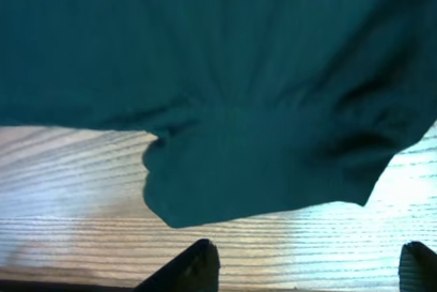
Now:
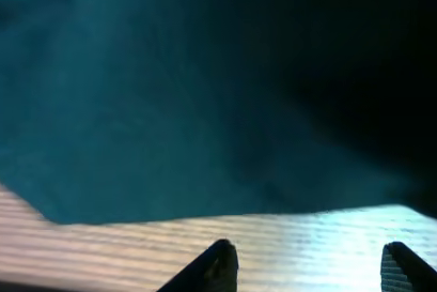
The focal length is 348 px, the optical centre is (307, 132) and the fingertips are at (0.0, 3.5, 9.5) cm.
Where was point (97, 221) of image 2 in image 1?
[198, 223]
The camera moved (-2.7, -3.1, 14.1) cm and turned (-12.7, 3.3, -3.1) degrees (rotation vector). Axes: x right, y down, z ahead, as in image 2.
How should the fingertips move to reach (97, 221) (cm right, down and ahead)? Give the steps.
In image 1: (198, 223)
Lens distortion: small
Corrected for the turn = (198, 223) rotated by (12.7, -3.3, 3.1) degrees = (177, 138)
Disparity in y = 138 − 221 = -83 px
Pixels from centre = 138 − 132 = 6 px
Depth = (focal length × move down − pixels from centre × move ahead) / disparity = (348 × (-3.1) − 6 × 14.1) / (-83) = (-1078.8 − 84.6) / (-83) = -1163.4 / (-83) = 14.0 cm
Right of the camera = (x − centre x) × depth / focal length = (97 − 307) × 14.0 / 348 = -8.4 cm
Down from the camera = (y − centre y) × depth / focal length = (221 − 132) × 14.0 / 348 = 3.6 cm
From the fingertips = (right, down, depth) − fingertips = (-8.4, 3.6, 14.0) − (0.0, 3.5, 9.5) = (-8.4, 0.1, 4.5) cm
Between the fingers? no
